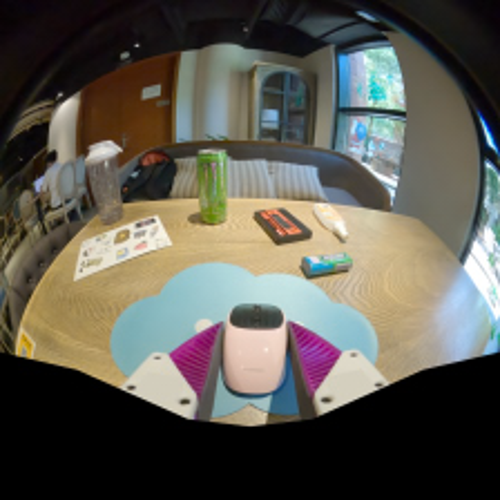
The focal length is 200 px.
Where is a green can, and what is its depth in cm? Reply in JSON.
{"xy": [213, 186], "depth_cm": 36.3}
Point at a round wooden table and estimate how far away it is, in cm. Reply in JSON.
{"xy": [402, 280], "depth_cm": 27.7}
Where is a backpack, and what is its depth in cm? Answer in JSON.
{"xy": [148, 175], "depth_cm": 111.1}
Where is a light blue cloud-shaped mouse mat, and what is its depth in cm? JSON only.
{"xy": [213, 300], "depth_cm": 24.1}
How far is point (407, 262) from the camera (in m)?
0.32
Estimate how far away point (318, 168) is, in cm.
133.5
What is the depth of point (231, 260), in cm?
31.3
